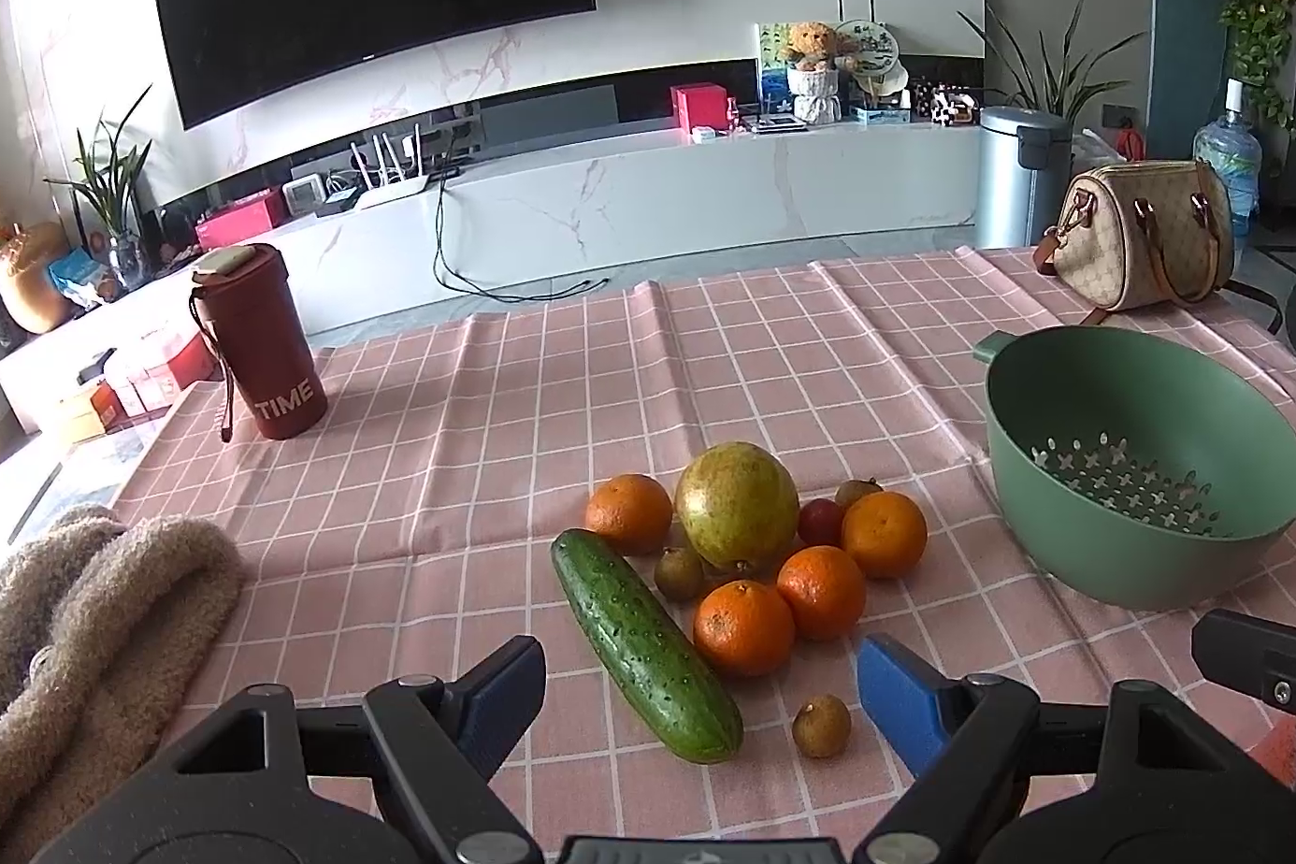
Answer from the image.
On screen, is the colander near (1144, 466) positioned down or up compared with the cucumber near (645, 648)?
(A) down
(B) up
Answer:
B
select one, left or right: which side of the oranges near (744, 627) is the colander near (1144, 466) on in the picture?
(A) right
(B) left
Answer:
A
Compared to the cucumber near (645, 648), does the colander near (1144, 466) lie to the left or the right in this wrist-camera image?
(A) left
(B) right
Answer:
B
